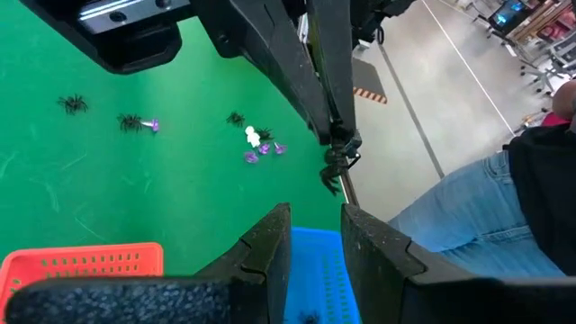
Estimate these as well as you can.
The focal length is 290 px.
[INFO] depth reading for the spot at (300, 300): 0.363m
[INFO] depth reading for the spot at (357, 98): 2.232m
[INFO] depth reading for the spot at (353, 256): 0.090m
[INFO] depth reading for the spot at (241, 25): 0.101m
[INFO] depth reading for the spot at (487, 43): 4.668m
